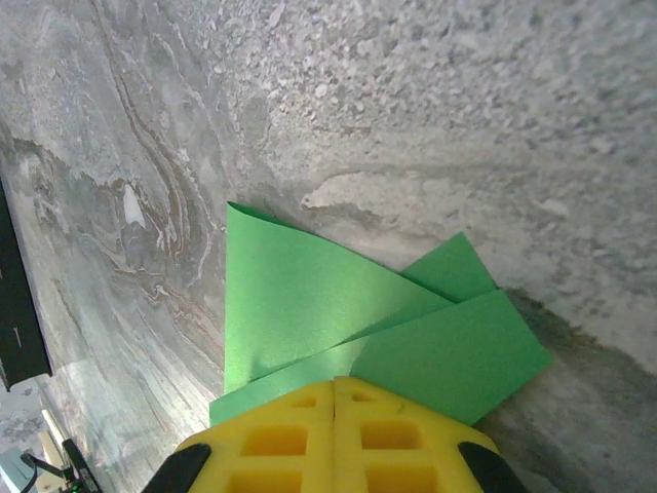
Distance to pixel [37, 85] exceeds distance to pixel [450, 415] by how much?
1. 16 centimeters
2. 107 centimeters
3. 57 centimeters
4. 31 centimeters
1.
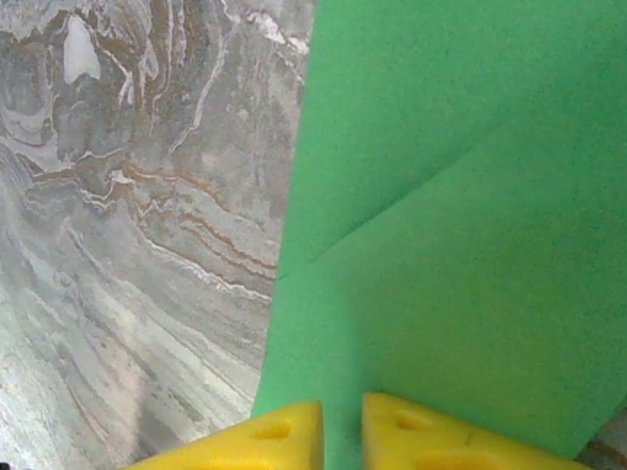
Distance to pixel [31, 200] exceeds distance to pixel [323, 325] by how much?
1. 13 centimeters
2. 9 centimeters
2.
